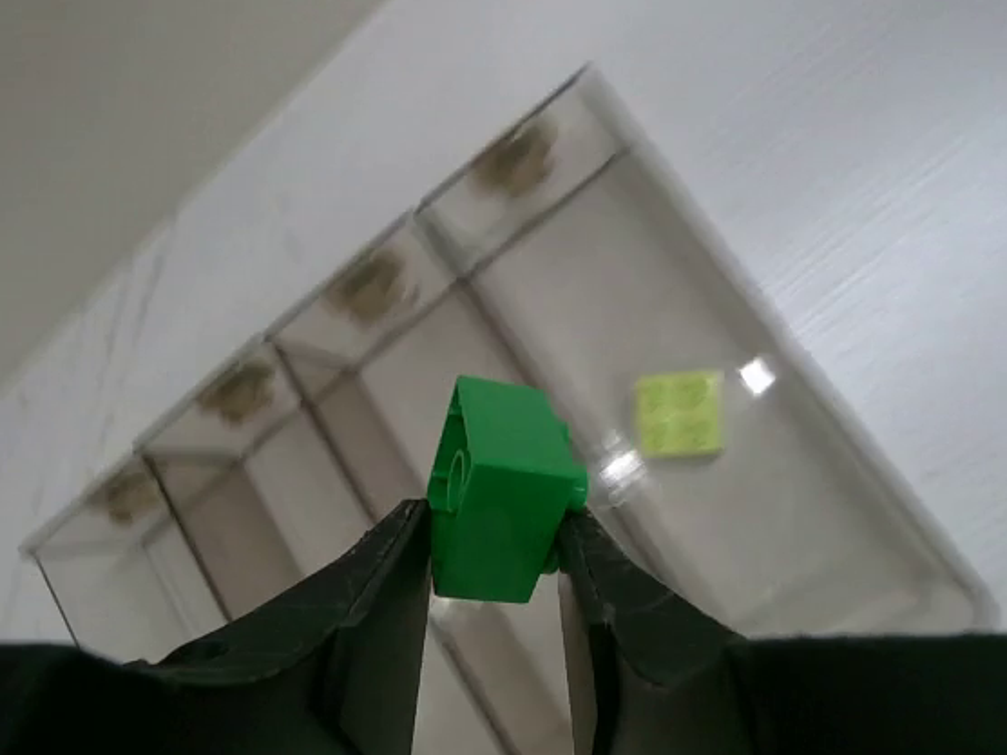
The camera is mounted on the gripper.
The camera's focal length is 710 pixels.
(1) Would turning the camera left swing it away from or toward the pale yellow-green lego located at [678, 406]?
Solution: Away from
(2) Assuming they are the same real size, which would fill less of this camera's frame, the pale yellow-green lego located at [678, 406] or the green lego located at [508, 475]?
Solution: The pale yellow-green lego
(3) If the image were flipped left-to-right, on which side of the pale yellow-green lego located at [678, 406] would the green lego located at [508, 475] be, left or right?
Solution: Right
